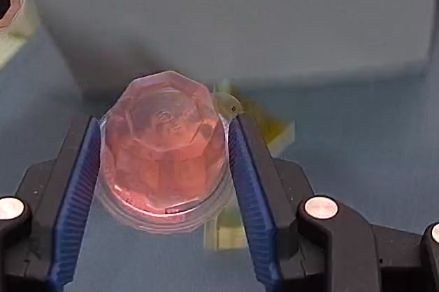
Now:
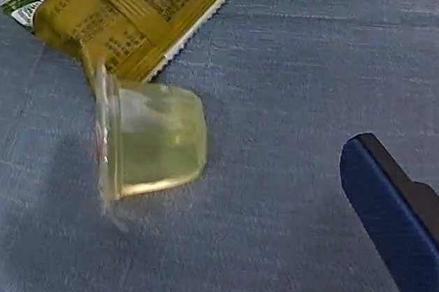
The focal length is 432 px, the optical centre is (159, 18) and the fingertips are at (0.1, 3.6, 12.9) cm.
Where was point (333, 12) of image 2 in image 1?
[353, 145]
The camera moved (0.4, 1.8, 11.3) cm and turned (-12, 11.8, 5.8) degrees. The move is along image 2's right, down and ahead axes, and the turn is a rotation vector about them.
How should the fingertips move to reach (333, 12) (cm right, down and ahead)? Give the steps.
Match in image 1: (353, 145)
Lens distortion: too large to triangulate
Depth ≈ 16.5 cm
Right of the camera ≈ 7.1 cm
Down from the camera ≈ -0.2 cm
Offset = (right, down, depth) − fingertips = (7.1, -0.2, 16.5) − (0.1, 3.6, 12.9) = (7.0, -3.8, 3.6) cm
Between the fingers? no
